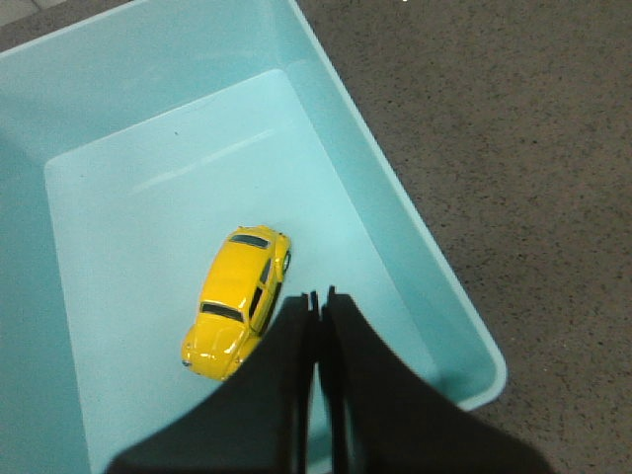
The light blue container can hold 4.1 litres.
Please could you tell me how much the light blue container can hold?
The light blue container can hold 4.1 litres.
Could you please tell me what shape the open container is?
Rectangular with rounded corners
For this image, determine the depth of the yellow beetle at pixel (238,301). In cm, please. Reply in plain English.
It's about 29.5 centimeters away.
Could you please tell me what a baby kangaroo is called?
A joey
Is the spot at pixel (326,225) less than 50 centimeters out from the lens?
Yes.
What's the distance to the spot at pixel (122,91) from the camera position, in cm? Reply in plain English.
Roughly 38.0 centimeters.
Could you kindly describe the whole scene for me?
A light blue open container rests at an angle on a brownish, speckled surface, with a small yellow toy car inside it. The dark fingers of a gripper extend into view from the bottom, close to the car.
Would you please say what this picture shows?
A yellow toy car sits inside a light blue open container, with dark gripper fingers reaching in from the bottom edge.
